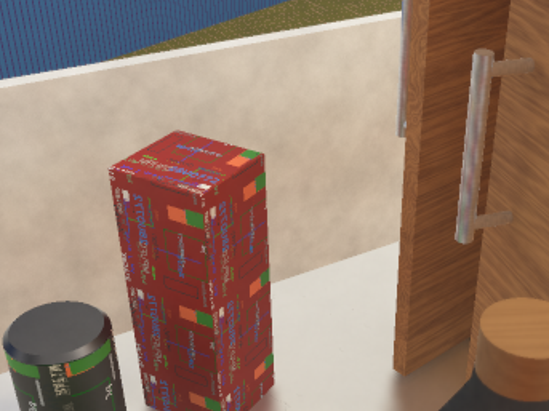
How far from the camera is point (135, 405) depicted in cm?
68.5

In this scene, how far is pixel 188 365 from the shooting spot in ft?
2.076

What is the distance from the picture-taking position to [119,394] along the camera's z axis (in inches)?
23.35

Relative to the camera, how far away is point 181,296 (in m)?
0.603
